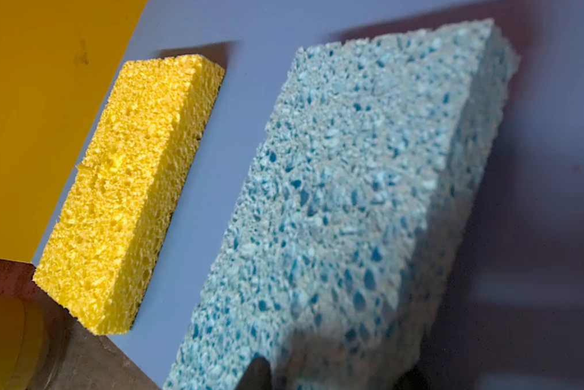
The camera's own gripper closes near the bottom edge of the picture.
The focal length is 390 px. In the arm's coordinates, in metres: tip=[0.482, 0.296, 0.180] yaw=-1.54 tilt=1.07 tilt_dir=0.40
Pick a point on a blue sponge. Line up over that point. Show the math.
Blue sponge: at (321, 294)
Where the gripper would land: (319, 380)
Offset right in the image ≈ 0.009 m
Offset up in the image ≈ 0.017 m
Image right, in the arm's axes = (cos(yaw), sin(yaw)) = (cos(-1.54), sin(-1.54)) = (0.031, -1.000)
Image up, in the arm's axes = (-sin(yaw), cos(yaw)) = (1.000, 0.031)
Move = offset right · image right + offset up · image up = 0.009 · (0.031, -1.000) + 0.017 · (1.000, 0.031) = (0.017, -0.008) m
New position = tip + move = (0.482, 0.296) + (0.017, -0.008) = (0.499, 0.288) m
Distance to move = √(0.017² + (-0.008)²) = 0.019 m
Already lined up (within 0.02 m)? 0.019 < 0.02, so yes
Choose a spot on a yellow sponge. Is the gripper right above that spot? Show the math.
Yellow sponge: at (103, 247)
Where the gripper would land: (319, 380)
Offset right in the image ≈ -0.115 m
Offset up in the image ≈ 0.051 m
Image right, in the arm's axes = (cos(yaw), sin(yaw)) = (cos(-1.54), sin(-1.54)) = (0.031, -1.000)
Image up, in the arm's axes = (-sin(yaw), cos(yaw)) = (1.000, 0.031)
Move = offset right · image right + offset up · image up = -0.115 · (0.031, -1.000) + 0.051 · (1.000, 0.031) = (0.047, 0.117) m
New position = tip + move = (0.482, 0.296) + (0.047, 0.117) = (0.529, 0.413) m
Distance to move = √(0.047² + 0.117²) = 0.126 m
Lined up (within 0.02 m)? 0.126 ≥ 0.02, so no
